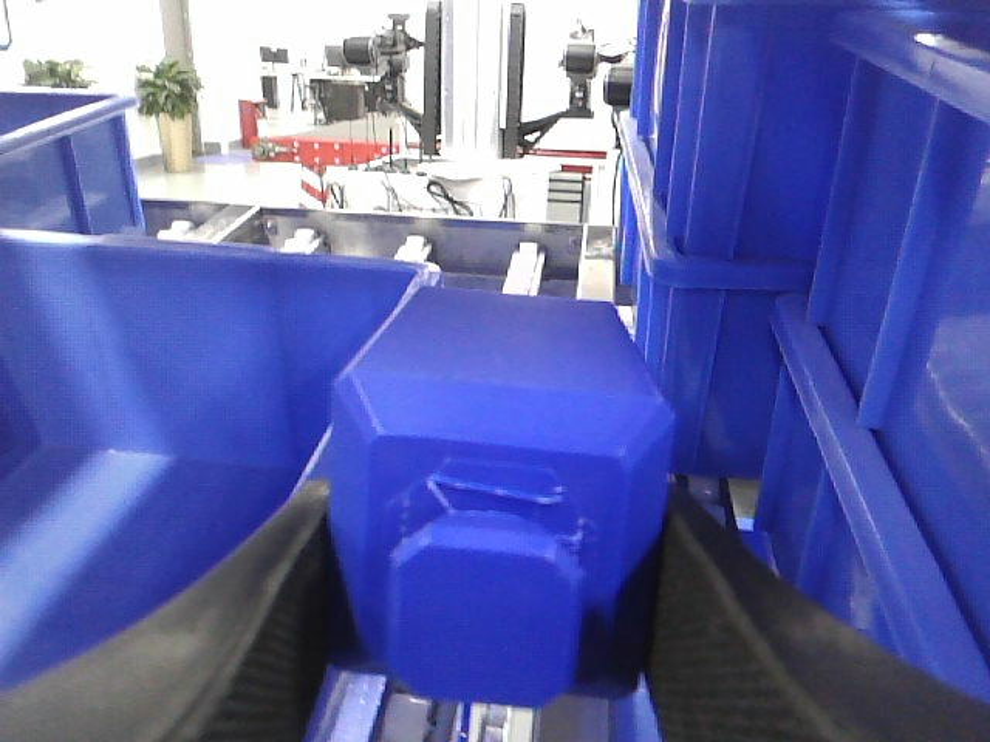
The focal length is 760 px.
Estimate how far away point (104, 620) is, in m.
0.43
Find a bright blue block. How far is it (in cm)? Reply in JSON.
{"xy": [498, 410], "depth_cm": 9.6}
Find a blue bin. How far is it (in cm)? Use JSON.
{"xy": [170, 387], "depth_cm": 53.9}
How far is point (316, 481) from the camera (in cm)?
11.8
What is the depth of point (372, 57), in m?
2.10
